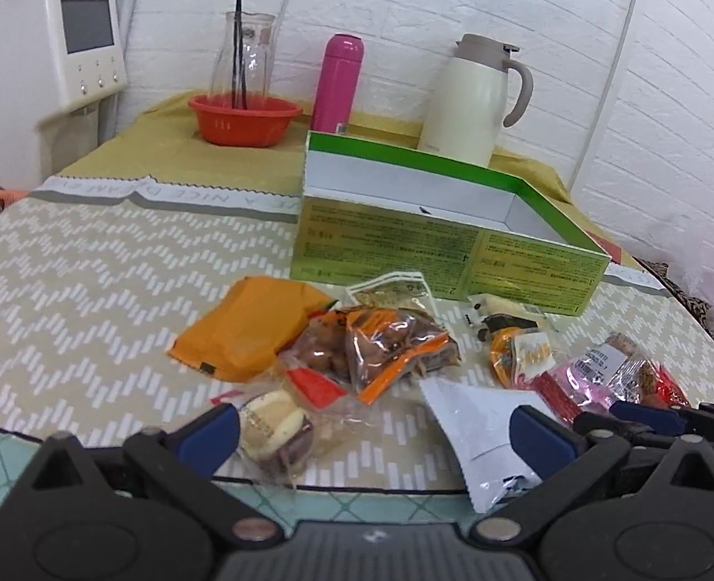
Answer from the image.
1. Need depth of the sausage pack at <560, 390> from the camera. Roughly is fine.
About 10 inches from the camera.
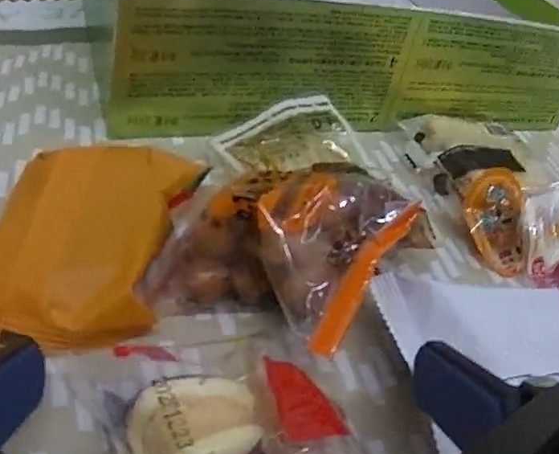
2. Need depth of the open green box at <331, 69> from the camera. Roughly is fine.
About 11 inches from the camera.
